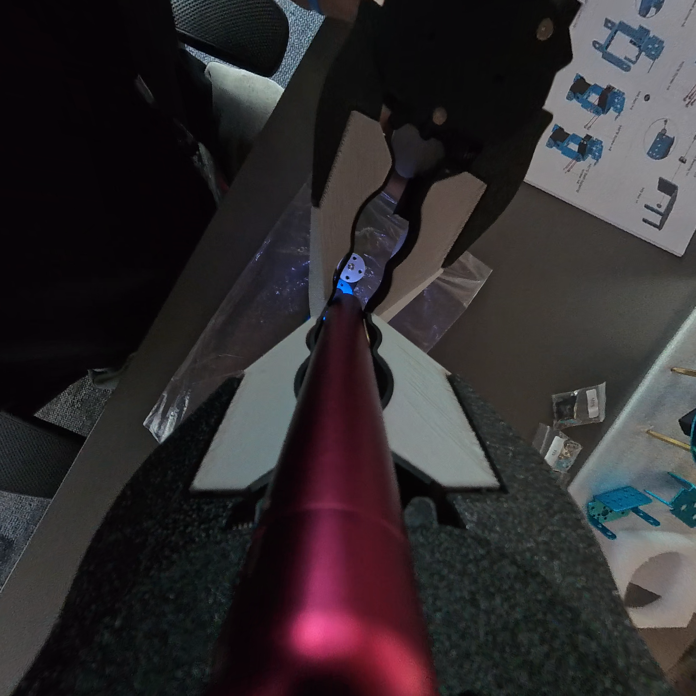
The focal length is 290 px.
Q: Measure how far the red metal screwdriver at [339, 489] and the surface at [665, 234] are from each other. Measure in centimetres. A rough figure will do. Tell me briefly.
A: About 40 cm, straight-line.
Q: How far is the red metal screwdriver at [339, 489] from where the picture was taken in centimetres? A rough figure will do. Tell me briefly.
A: Its depth is about 5 cm.
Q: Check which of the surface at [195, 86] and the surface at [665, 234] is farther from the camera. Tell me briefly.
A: The farther one is the surface at [195, 86].
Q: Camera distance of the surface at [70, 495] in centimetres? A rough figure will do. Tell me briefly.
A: The camera is 27 cm from the surface at [70, 495].
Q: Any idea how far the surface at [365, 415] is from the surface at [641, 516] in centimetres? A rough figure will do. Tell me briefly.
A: It's about 43 cm.
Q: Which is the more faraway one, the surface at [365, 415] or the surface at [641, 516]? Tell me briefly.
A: Looks like the surface at [641, 516].
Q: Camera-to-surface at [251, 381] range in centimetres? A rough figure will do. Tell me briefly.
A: 9 cm.
